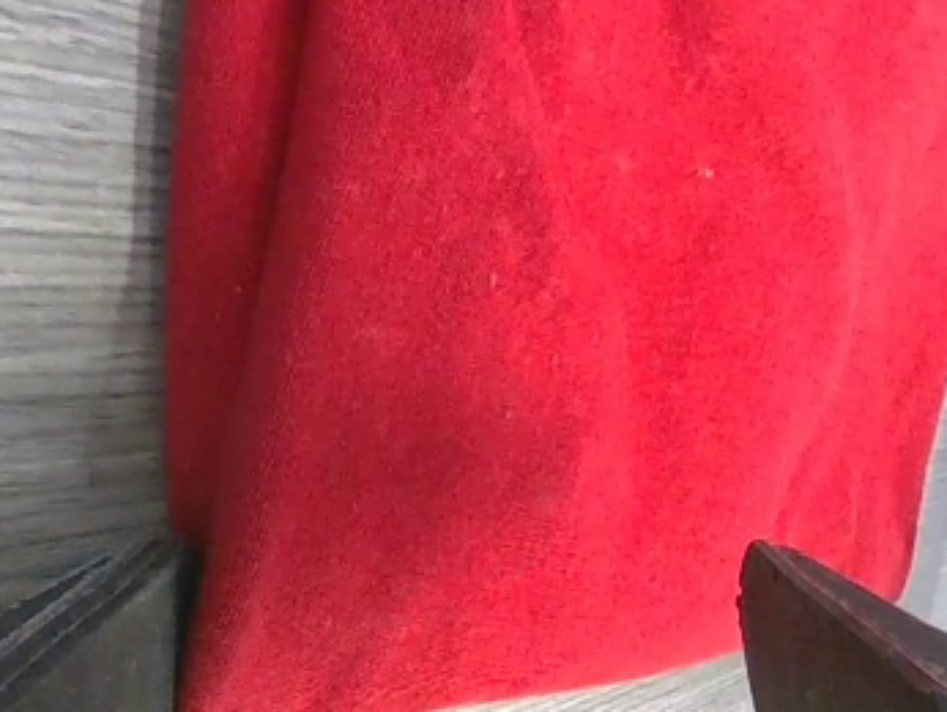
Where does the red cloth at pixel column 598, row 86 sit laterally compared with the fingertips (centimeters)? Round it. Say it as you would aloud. two centimetres right
